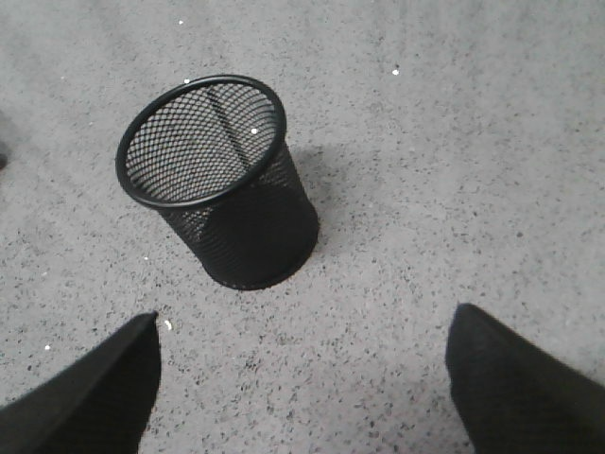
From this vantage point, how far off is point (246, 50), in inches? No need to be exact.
Around 17 in.

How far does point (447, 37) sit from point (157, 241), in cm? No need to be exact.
Around 28 cm.

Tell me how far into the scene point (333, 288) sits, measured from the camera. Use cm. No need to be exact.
Around 28 cm.

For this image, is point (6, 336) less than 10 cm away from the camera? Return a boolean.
False

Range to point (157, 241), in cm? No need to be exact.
Around 33 cm.

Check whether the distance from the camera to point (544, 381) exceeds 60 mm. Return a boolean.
True

